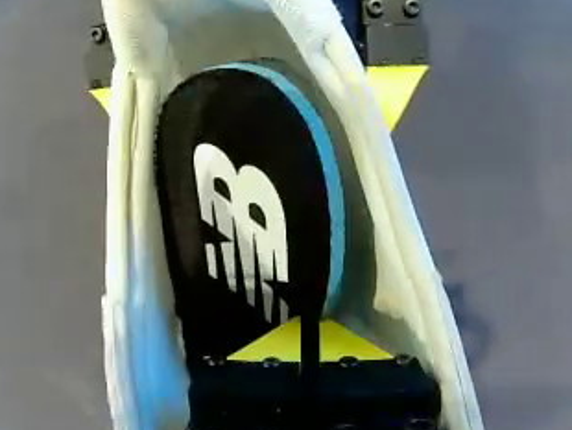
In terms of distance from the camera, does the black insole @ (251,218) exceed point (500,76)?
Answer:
no
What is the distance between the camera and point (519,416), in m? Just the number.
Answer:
0.159
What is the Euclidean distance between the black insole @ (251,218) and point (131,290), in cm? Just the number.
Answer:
3.7
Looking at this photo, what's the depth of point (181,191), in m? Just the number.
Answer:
0.103
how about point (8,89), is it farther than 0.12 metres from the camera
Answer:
yes
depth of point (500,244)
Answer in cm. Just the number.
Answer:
16.3
